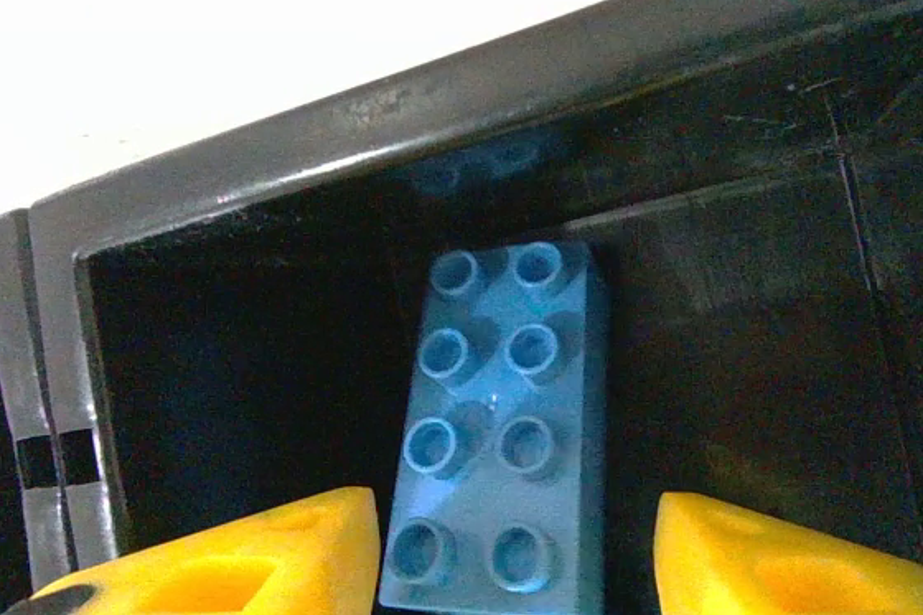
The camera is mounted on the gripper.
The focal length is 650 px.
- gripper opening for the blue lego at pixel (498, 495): 3.4 cm
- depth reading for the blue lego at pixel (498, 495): 10.4 cm
